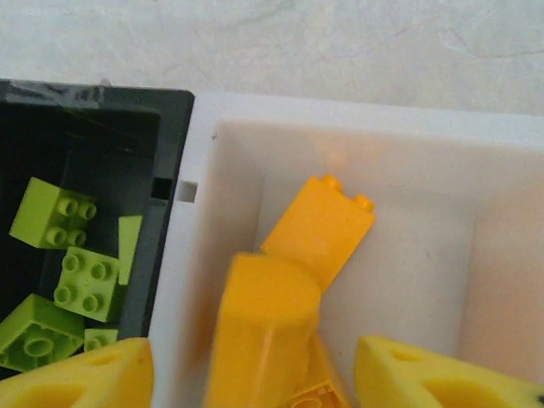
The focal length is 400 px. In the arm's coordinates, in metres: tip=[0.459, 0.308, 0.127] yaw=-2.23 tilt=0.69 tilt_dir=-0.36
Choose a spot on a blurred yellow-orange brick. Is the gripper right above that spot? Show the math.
Blurred yellow-orange brick: at (261, 338)
Where the gripper would land: (271, 344)
Error right in the picture ≈ -0.003 m
Error up in the picture ≈ 0.002 m
Picture right, in the arm's axes = (cos(yaw), sin(yaw)) = (cos(-2.23), sin(-2.23)) = (-0.612, -0.790)
Picture up, in the arm's axes = (-sin(yaw), cos(yaw)) = (0.790, -0.612)
Move = error right × picture right + error up × picture up = -0.003 × (-0.612, -0.790) + 0.002 × (0.790, -0.612) = (0.003, 0.001) m
Target = tip + move = (0.459, 0.308) + (0.003, 0.001) = (0.462, 0.309) m
Distance to move = √(0.003² + 0.001²) = 0.003 m
Lined up (within 0.02 m)? 0.003 < 0.02, so yes
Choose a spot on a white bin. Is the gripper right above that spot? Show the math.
White bin: at (352, 126)
Where the gripper would land: (271, 344)
Error right in the picture ≈ 0.027 m
Error up in the picture ≈ 0.064 m
Picture right, in the arm's axes = (cos(yaw), sin(yaw)) = (cos(-2.23), sin(-2.23)) = (-0.612, -0.790)
Picture up, in the arm's axes = (-sin(yaw), cos(yaw)) = (0.790, -0.612)
Move = error right × picture right + error up × picture up = 0.027 × (-0.612, -0.790) + 0.064 × (0.790, -0.612) = (0.034, -0.060) m
Target = tip + move = (0.459, 0.308) + (0.034, -0.060) = (0.493, 0.248) m
Distance to move = √(0.034² + (-0.060)²) = 0.069 m
Lined up (within 0.02 m)? 0.069 ≥ 0.02, so no
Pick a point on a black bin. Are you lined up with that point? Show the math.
Black bin: at (59, 97)
Where the gripper would land: (271, 344)
Error right in the picture ≈ -0.079 m
Error up in the picture ≈ 0.087 m
Picture right, in the arm's axes = (cos(yaw), sin(yaw)) = (cos(-2.23), sin(-2.23)) = (-0.612, -0.790)
Picture up, in the arm's axes = (-sin(yaw), cos(yaw)) = (0.790, -0.612)
Move = error right × picture right + error up × picture up = -0.079 × (-0.612, -0.790) + 0.087 × (0.790, -0.612) = (0.117, 0.009) m
Target = tip + move = (0.459, 0.308) + (0.117, 0.009) = (0.576, 0.317) m
Distance to move = √(0.117² + 0.009²) = 0.117 m
Lined up (within 0.02 m)? 0.117 ≥ 0.02, so no
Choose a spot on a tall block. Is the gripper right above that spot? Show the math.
Tall block: at (316, 232)
Where the gripper would land: (271, 344)
Error right in the picture ≈ 0.011 m
Error up in the picture ≈ 0.038 m
Picture right, in the arm's axes = (cos(yaw), sin(yaw)) = (cos(-2.23), sin(-2.23)) = (-0.612, -0.790)
Picture up, in the arm's axes = (-sin(yaw), cos(yaw)) = (0.790, -0.612)
Move = error right × picture right + error up × picture up = 0.011 × (-0.612, -0.790) + 0.038 × (0.790, -0.612) = (0.023, -0.032) m
Target = tip + move = (0.459, 0.308) + (0.023, -0.032) = (0.482, 0.276) m
Distance to move = √(0.023² + (-0.032)²) = 0.039 m
Lined up (within 0.02 m)? 0.039 ≥ 0.02, so no
